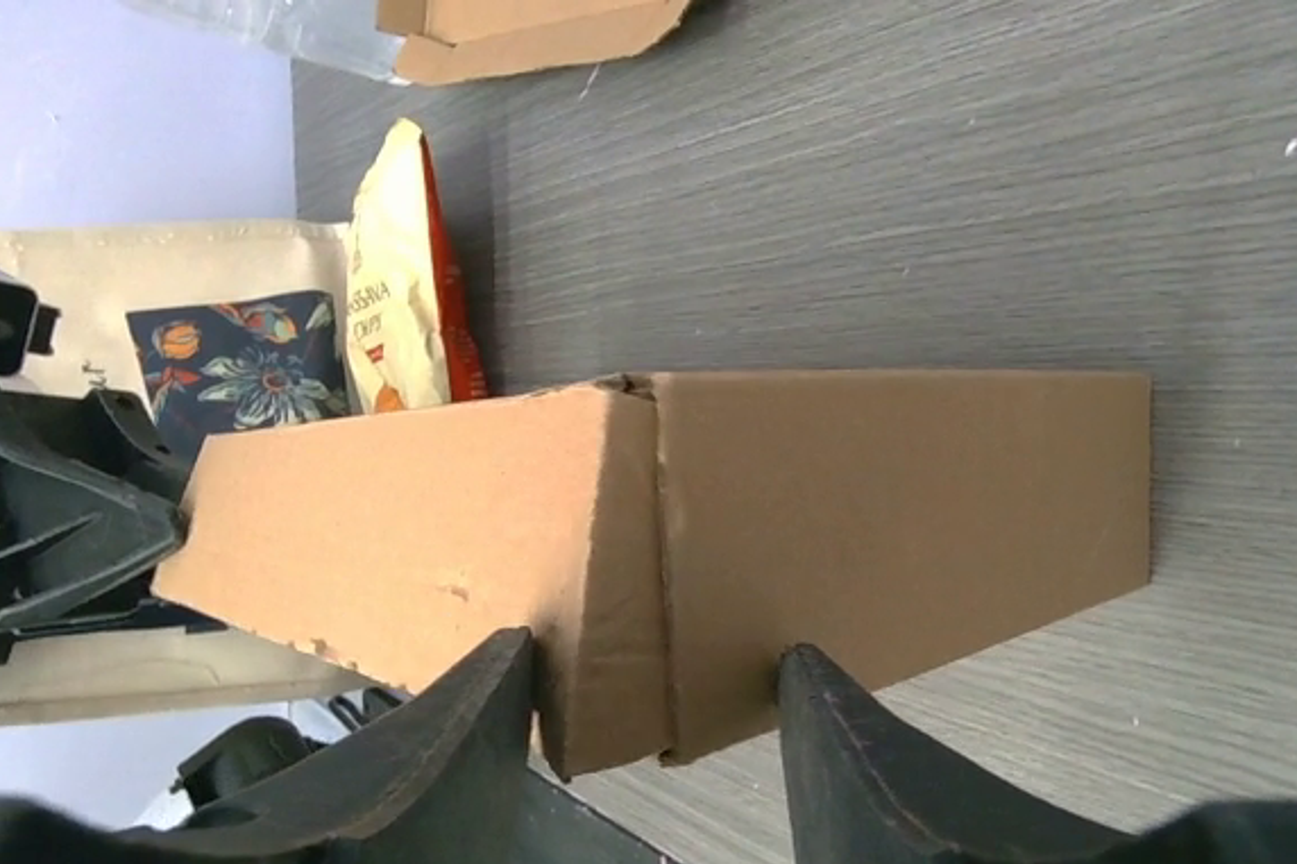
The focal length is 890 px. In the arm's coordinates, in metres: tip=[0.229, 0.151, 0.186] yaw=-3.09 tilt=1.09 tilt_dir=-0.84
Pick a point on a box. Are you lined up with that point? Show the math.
Box: pixel (676, 527)
Going straight down, the gripper lands at: (1115, 569)
Gap right in the picture ≈ 0.013 m, ignoring height (the point only appears left of the landing spot because of the viewpoint)
Gap up in the picture ≈ 0.022 m
Picture right, in the arm's axes = (cos(yaw), sin(yaw)) = (cos(-3.09), sin(-3.09)) = (-0.999, -0.052)
Picture up, in the arm's axes = (-sin(yaw), cos(yaw)) = (0.052, -0.999)
Move = gap right × picture right + gap up × picture up = 0.013 × (-0.999, -0.052) + 0.022 × (0.052, -0.999) = (-0.012, -0.023) m
Goal = tip + move = (0.229, 0.151) + (-0.012, -0.023) = (0.217, 0.128) m
Distance to move = √((-0.012)² + (-0.023)²) = 0.026 m
Lined up (within 0.02 m)? 0.026 ≥ 0.02, so no
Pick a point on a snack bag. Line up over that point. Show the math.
Snack bag: pixel (409, 341)
Going straight down, the gripper lands at: (1115, 569)
Gap right in the picture ≈ -0.357 m
Gap up in the picture ≈ 0.091 m
Picture right, in the arm's axes = (cos(yaw), sin(yaw)) = (cos(-3.09), sin(-3.09)) = (-0.999, -0.052)
Picture up, in the arm's axes = (-sin(yaw), cos(yaw)) = (0.052, -0.999)
Move = gap right × picture right + gap up × picture up = -0.357 × (-0.999, -0.052) + 0.091 × (0.052, -0.999) = (0.361, -0.072) m
Goal = tip + move = (0.229, 0.151) + (0.361, -0.072) = (0.590, 0.079) m
Distance to move = √(0.361² + (-0.072)²) = 0.368 m
Lined up already (within 0.02 m)? 0.368 ≥ 0.02, so no
